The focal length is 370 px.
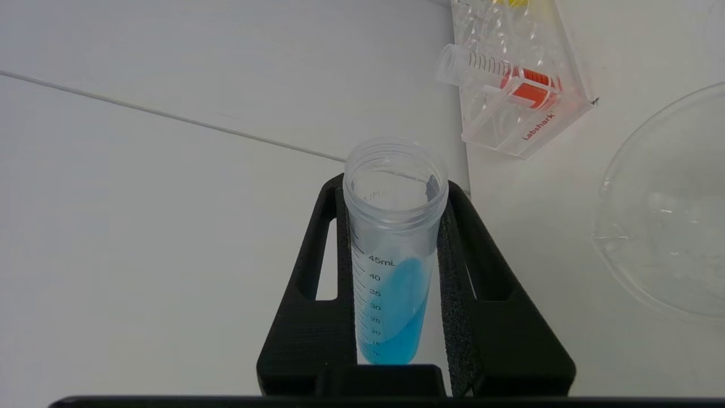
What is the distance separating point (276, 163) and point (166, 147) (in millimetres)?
112

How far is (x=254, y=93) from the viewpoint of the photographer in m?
0.442

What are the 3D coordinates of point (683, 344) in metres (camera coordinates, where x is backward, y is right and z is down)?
(-0.219, 0.196, 0.086)

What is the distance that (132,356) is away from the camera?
282 mm

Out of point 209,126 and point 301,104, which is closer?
point 209,126

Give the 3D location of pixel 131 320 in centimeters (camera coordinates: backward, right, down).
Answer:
(-29.4, -18.5, 9.7)

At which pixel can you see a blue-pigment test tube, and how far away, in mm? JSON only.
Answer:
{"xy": [392, 249], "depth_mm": 113}

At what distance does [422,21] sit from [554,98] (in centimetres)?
41.1

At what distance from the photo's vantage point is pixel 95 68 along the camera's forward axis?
38.7cm

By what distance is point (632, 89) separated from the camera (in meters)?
0.283

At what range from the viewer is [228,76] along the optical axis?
17.31 inches

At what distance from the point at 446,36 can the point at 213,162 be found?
473mm

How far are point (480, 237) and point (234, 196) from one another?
319 mm

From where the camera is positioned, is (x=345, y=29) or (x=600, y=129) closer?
(x=600, y=129)

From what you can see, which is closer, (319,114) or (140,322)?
(140,322)

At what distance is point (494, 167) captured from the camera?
1.398 feet

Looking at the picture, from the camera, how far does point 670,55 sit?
258mm

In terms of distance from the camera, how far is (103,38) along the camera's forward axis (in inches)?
16.03
